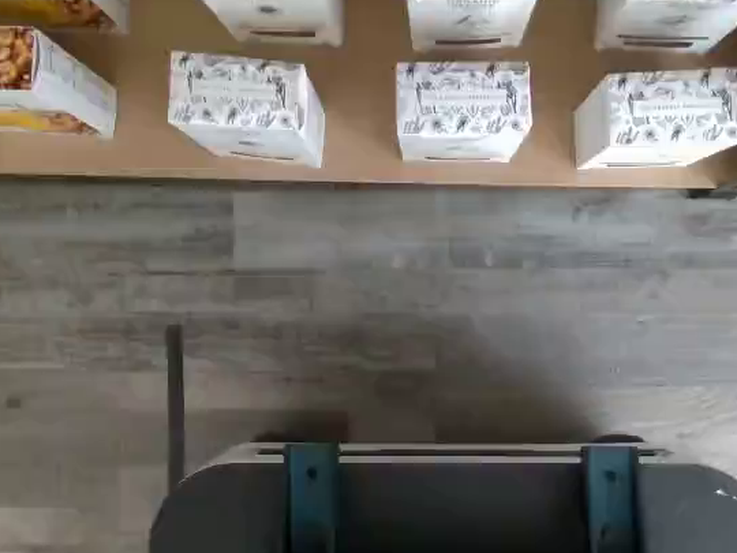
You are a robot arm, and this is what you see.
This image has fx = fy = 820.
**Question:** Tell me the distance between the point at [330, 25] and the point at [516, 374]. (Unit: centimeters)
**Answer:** Roughly 45.4 cm.

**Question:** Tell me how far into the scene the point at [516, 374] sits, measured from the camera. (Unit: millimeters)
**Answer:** Roughly 986 mm.

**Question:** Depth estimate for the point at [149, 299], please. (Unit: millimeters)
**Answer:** Roughly 1020 mm.

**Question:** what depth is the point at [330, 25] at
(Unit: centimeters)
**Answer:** Roughly 87.1 cm.

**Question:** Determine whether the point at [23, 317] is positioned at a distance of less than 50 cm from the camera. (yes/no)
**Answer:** No.

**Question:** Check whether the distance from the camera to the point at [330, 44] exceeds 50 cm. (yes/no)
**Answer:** Yes.

